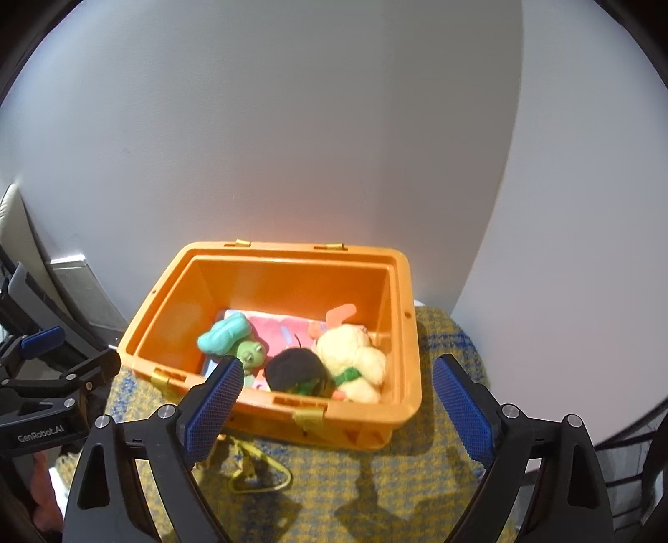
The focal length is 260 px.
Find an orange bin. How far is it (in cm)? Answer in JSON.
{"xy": [300, 280], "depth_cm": 31.3}
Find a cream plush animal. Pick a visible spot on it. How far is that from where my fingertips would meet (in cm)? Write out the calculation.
Where the fingertips would meet: at (343, 356), depth ≈ 12.9 cm
Cream plush animal: at (355, 366), depth ≈ 25.0 cm
Ahead = object depth - fingertip depth = 25.0 - 12.9 = 12.1 cm
Right of the fingertips ≈ 1.3 cm
Down from the fingertips ≈ 4.4 cm
Distance = sqrt(ahead^2 + right^2 + down^2) = sqrt(12.1^2 + 1.3^2 + 4.4^2) = 12.9 cm
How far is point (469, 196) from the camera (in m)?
0.306
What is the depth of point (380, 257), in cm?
29.4
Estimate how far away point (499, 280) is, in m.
0.316
